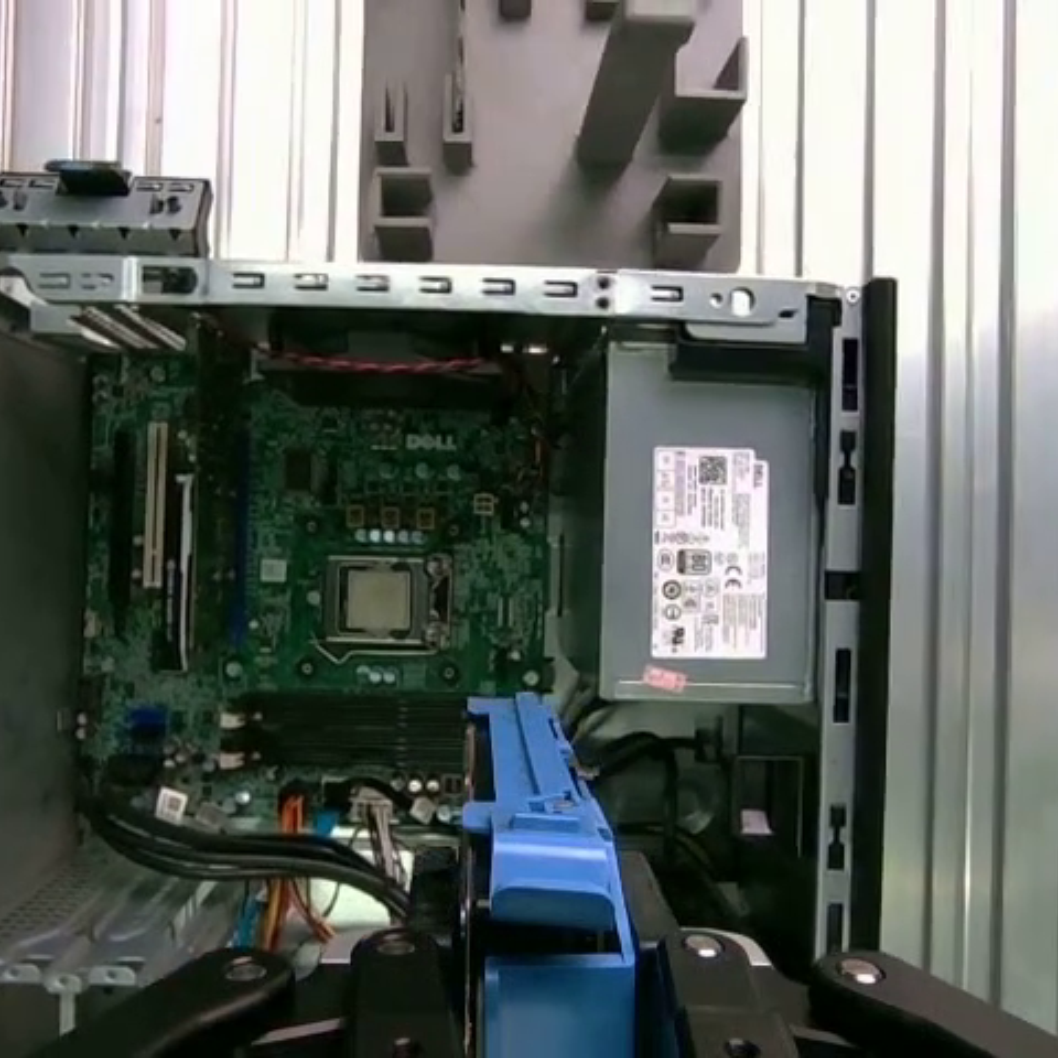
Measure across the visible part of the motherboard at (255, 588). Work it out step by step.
Real size ≈ 24.2 cm
Endpoints: (87, 582), (545, 599)
Apparent size = √((545 - 87)² + (599 - 582)²) = 458 px
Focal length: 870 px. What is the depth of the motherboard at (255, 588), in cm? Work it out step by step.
Distance from the camera = focal length · real size / apparent size = 870 · 24.2 / 458 = 46.0 cm
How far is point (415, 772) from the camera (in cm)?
45.2
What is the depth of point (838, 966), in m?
0.107
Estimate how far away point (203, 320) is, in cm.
38.3
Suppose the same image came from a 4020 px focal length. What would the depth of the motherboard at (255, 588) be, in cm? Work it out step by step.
Distance from the camera = focal length · real size / apparent size = 4020 · 24.2 / 458 = 212.4 cm
